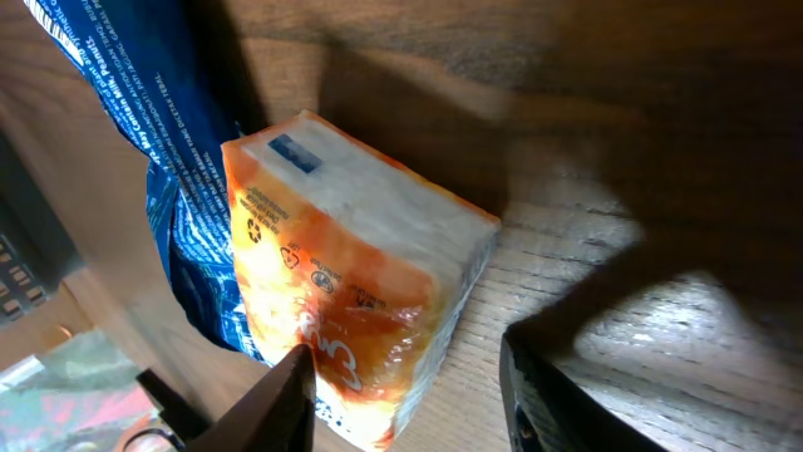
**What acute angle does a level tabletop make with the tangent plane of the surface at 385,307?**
Around 14 deg

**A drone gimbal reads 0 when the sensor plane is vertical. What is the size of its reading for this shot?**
Around 41 deg

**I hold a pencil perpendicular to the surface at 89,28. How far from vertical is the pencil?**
Around 35 deg

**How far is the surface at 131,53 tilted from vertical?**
Around 33 deg

